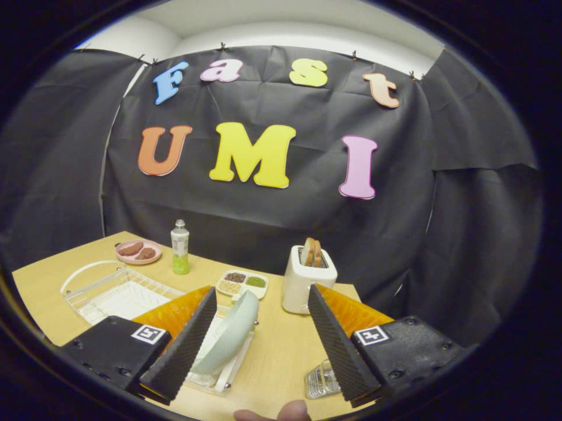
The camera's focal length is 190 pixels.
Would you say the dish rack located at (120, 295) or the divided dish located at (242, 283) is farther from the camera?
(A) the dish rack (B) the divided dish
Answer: (B) the divided dish
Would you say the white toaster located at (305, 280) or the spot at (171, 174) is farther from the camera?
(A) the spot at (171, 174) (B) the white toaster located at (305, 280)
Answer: (A) the spot at (171, 174)
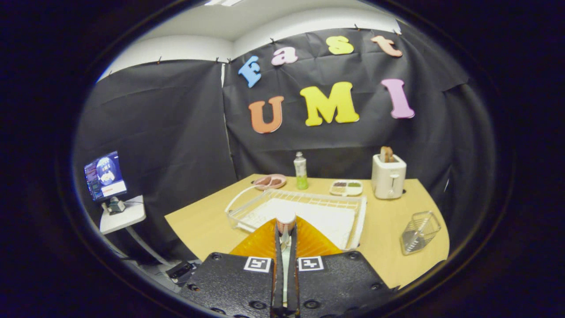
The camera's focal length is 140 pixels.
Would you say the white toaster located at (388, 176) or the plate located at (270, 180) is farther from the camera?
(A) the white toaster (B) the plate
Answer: (B) the plate
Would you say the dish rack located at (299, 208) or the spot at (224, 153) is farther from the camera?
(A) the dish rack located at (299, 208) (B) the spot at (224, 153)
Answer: (B) the spot at (224, 153)
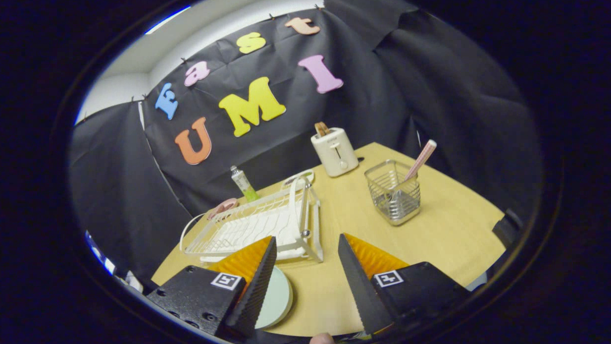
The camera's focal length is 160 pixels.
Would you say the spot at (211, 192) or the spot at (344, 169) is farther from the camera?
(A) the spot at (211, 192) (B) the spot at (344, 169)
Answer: (A) the spot at (211, 192)
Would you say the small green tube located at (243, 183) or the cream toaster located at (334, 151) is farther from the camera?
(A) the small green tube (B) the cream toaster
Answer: (A) the small green tube
